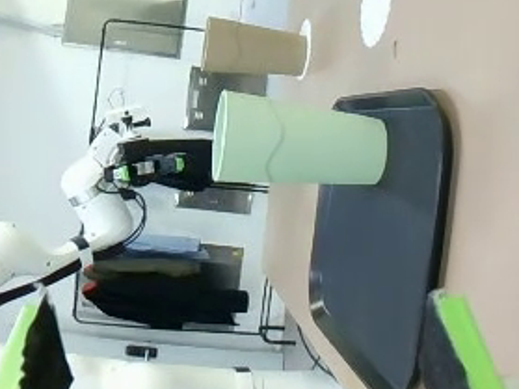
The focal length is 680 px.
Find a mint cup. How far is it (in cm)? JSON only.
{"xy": [268, 140], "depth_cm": 60.0}
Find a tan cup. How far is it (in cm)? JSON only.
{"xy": [239, 47], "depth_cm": 100.8}
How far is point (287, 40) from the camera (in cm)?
101.9
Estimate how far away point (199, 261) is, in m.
4.227
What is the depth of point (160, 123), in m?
4.364
